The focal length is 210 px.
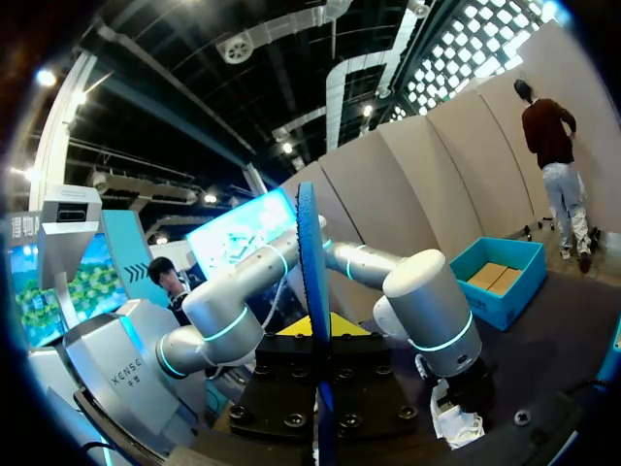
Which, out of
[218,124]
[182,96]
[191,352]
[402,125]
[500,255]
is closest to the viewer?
[191,352]

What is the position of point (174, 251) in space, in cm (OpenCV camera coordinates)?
(-264.4, 22.8, 290.0)

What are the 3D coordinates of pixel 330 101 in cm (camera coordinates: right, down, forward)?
(16.8, -369.1, 460.0)

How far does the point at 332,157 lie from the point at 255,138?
4.467 meters

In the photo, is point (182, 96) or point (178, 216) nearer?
point (182, 96)

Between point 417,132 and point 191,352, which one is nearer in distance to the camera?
point 191,352

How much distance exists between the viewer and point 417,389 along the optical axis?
42.6 centimetres

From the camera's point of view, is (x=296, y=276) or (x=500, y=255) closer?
(x=500, y=255)

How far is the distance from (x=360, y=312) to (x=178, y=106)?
4.998 metres

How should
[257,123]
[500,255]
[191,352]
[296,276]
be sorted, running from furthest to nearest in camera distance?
[257,123] → [296,276] → [500,255] → [191,352]

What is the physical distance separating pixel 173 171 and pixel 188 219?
5.268ft

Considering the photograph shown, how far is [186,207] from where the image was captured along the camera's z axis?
5053 millimetres

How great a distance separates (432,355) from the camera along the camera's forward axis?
0.742 ft

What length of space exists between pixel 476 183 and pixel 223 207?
6.087 meters

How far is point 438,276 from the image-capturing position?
21.0 centimetres

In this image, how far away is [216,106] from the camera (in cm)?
345.5

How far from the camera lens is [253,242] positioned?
1.799 m

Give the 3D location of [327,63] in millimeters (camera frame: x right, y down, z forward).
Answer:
(78, -4110, 3486)

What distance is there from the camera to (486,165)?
1639mm

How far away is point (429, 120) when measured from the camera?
1837mm

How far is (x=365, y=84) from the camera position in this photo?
459.1 centimetres

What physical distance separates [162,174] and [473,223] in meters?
6.489

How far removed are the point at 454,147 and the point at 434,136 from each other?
0.268m
